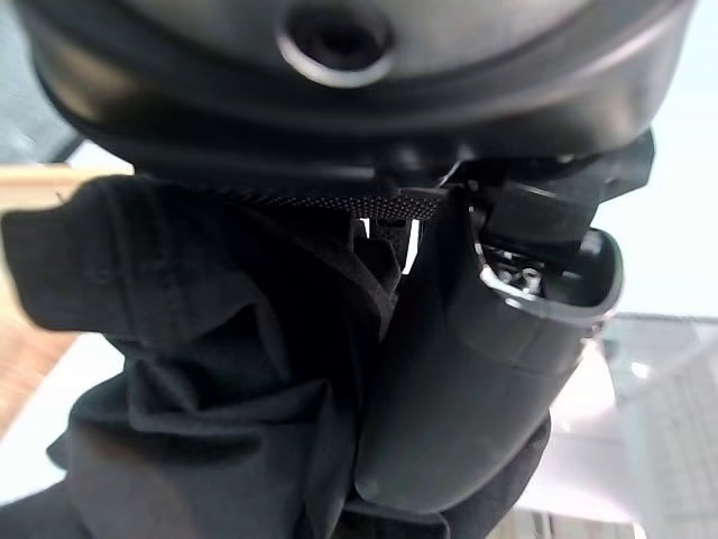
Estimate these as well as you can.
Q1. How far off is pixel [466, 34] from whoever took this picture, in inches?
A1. Roughly 1.6 inches.

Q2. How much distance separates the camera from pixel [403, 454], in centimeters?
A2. Roughly 7.1 centimeters.

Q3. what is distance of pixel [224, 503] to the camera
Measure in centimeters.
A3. Roughly 6.1 centimeters.

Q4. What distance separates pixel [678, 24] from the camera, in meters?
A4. Roughly 0.039 meters.

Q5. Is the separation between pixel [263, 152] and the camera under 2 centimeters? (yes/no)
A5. No.

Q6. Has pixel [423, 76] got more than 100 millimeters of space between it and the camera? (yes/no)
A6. No.

